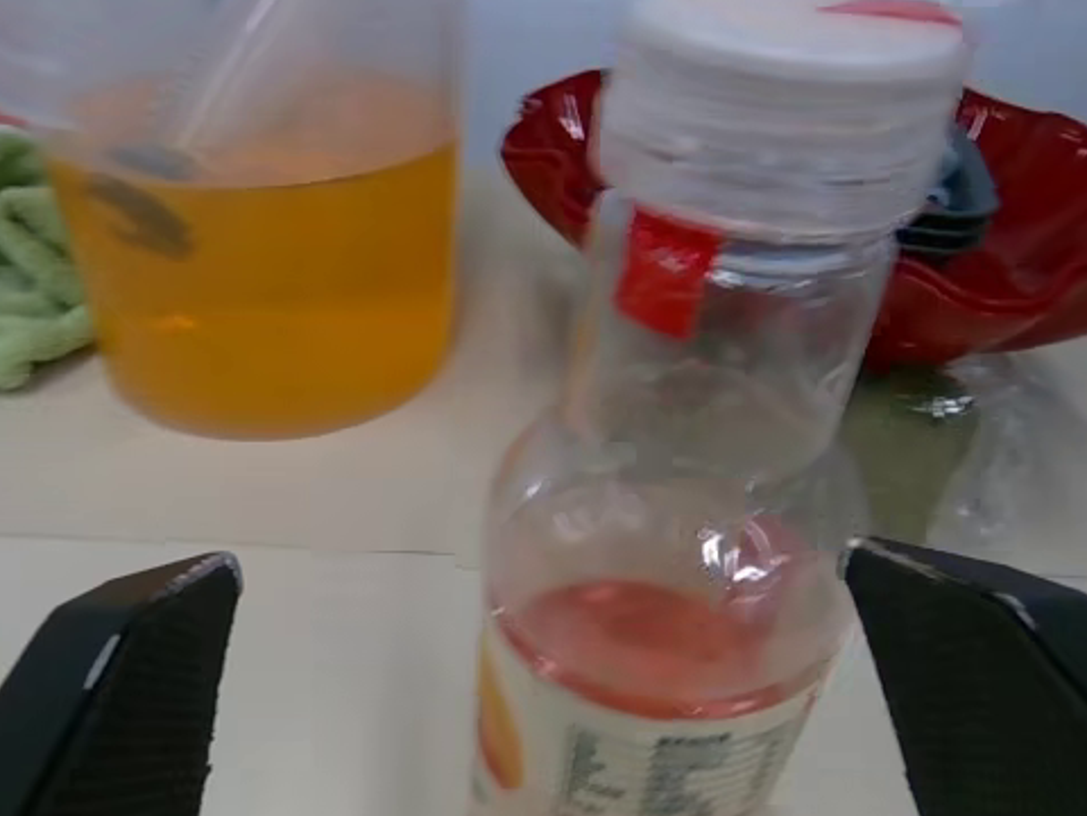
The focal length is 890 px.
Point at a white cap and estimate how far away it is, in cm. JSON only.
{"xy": [780, 112], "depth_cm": 8.9}
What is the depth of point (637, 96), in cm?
9.4
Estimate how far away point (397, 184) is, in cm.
32.2
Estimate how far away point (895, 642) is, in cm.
9.1
